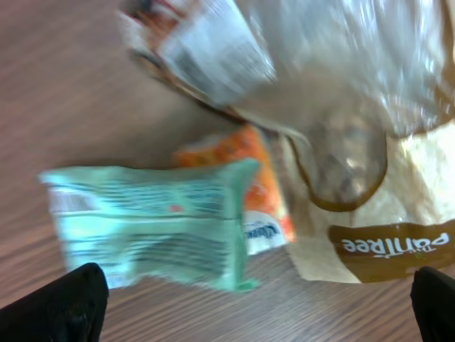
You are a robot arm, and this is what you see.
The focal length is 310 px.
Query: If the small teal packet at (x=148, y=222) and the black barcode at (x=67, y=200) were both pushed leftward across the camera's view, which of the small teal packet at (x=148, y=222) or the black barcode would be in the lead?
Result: the black barcode
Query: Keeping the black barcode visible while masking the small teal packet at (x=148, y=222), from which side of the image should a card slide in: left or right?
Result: right
